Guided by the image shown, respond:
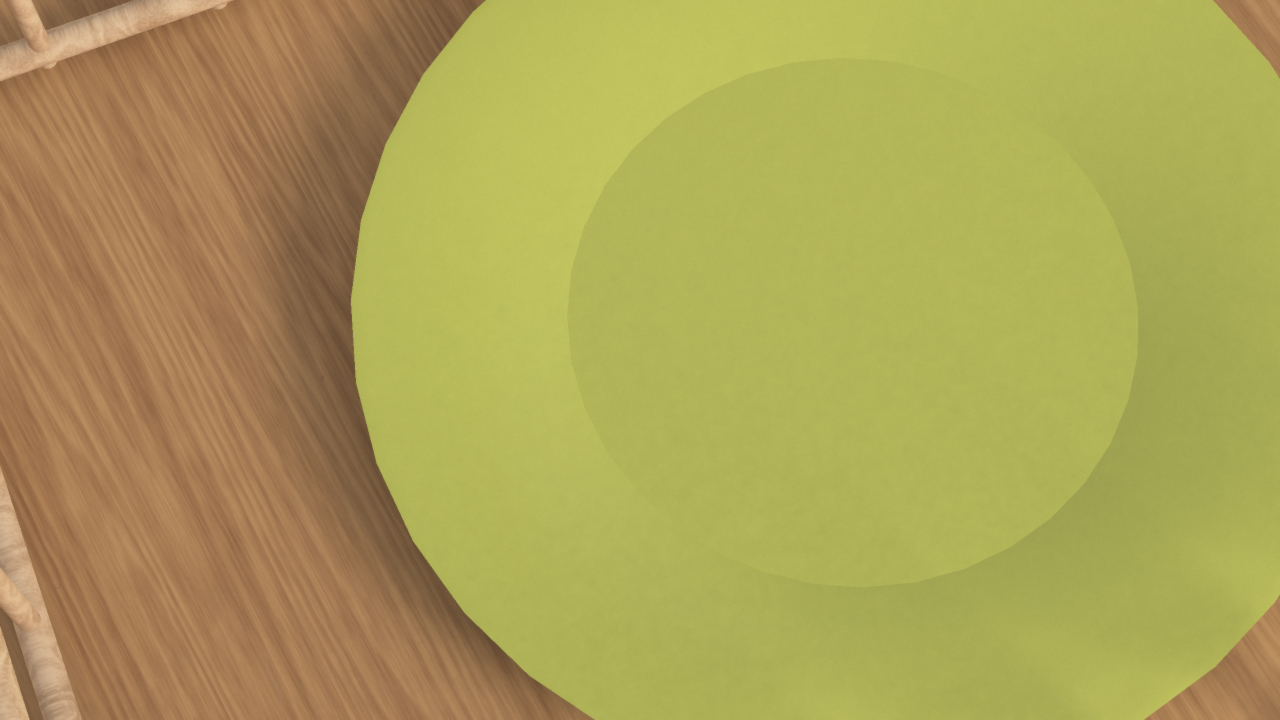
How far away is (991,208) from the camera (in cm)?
63.9

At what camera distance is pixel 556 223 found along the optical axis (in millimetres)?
637

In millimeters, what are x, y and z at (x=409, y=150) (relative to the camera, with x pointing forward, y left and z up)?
(634, 56, 51)

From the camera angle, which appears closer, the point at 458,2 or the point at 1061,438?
the point at 1061,438

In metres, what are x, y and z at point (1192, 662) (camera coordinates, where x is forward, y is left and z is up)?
(0.586, -0.124, -0.068)

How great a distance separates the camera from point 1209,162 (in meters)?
0.635

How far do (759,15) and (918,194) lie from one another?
0.061m

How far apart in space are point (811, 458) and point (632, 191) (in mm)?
81

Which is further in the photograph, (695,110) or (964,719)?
(695,110)

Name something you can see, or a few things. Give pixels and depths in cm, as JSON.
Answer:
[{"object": "plate", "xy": [836, 350], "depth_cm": 62.6}]

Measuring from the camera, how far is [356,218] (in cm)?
64.5

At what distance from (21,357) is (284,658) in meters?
0.101

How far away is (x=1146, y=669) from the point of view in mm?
586

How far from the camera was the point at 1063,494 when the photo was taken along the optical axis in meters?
0.613

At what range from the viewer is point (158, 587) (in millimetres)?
611

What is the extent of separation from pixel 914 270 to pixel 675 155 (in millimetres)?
66

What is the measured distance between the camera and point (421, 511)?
601 millimetres
